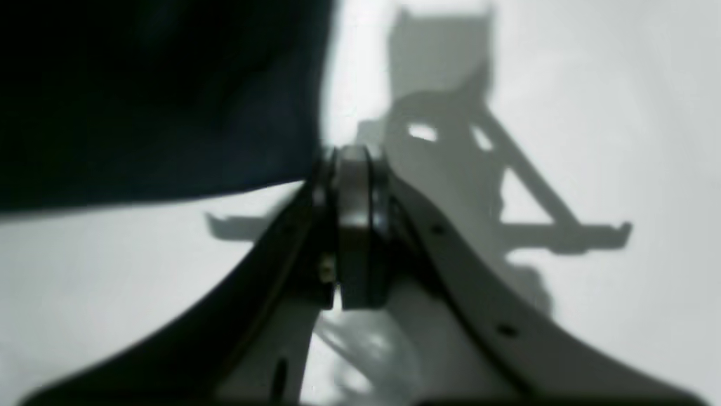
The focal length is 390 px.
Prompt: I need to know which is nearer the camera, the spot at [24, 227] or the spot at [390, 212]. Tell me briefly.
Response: That would be the spot at [390, 212].

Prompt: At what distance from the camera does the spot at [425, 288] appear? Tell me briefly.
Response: Around 7.4 centimeters.

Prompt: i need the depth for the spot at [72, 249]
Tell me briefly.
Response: Roughly 18.8 centimeters from the viewpoint.

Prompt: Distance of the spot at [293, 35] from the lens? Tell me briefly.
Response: That's 14.3 centimeters.

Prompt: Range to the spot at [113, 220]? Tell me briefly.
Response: Roughly 17.9 centimeters.

